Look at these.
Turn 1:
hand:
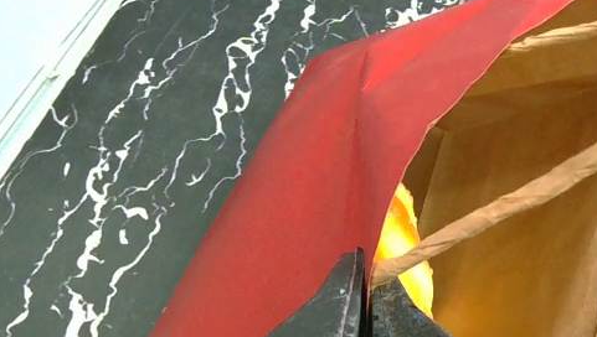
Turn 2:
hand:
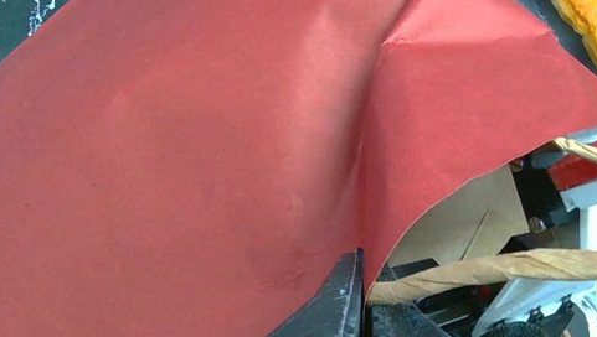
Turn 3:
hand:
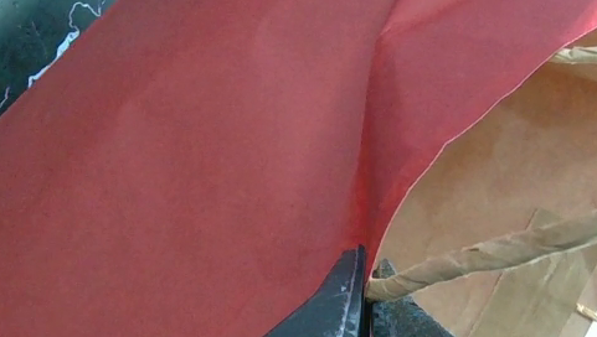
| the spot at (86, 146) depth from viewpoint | 7.9 inches |
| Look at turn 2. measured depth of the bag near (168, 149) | 6.9 inches |
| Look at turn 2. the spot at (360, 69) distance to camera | 6.6 inches |
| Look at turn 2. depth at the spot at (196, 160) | 6.8 inches |
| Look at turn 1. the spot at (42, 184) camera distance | 16.2 inches |
